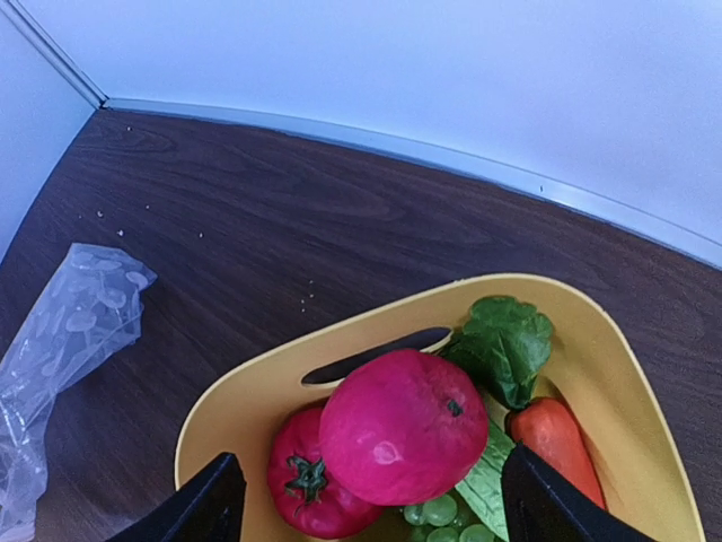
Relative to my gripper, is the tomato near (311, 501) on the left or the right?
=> Left
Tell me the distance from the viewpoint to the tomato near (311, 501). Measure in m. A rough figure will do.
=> Roughly 0.17 m
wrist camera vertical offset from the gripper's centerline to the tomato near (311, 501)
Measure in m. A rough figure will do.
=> 0.10 m down
